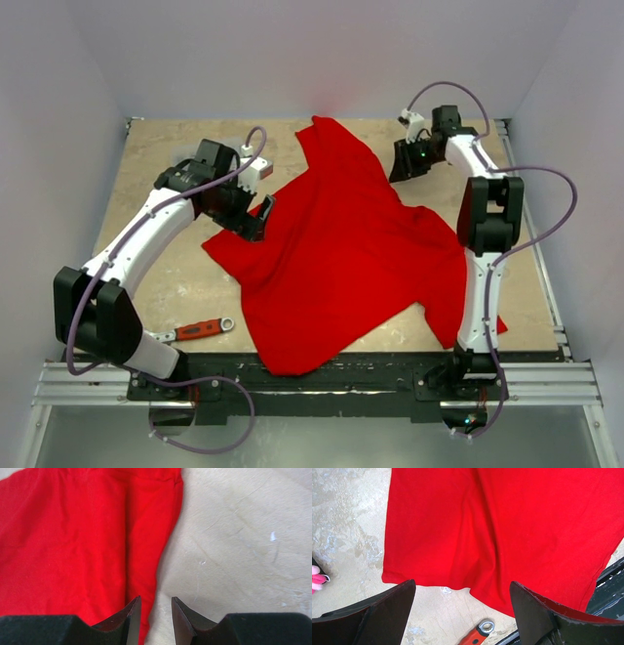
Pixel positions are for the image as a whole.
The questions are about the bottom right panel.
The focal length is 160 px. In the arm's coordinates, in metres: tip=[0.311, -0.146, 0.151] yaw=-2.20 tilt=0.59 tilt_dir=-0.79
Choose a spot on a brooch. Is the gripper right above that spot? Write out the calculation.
Brooch: pixel (316, 578)
Where the gripper would land: (457, 551)
Offset right in the picture ≈ -0.220 m
Offset up in the picture ≈ -0.034 m
Picture right, in the arm's axes = (cos(yaw), sin(yaw)) = (cos(-2.20), sin(-2.20)) = (-0.589, -0.808)
Picture up, in the arm's axes = (-sin(yaw), cos(yaw)) = (0.808, -0.589)
Move = offset right * picture right + offset up * picture up = -0.220 * (-0.589, -0.808) + (-0.034) * (0.808, -0.589) = (0.102, 0.198) m
Goal = tip + move = (0.311, -0.146) + (0.102, 0.198) = (0.413, 0.052) m
Length of the move = sqrt(0.102^2 + 0.198^2) = 0.223 m
Lined up (within 0.02 m)? 0.223 >= 0.02, so no
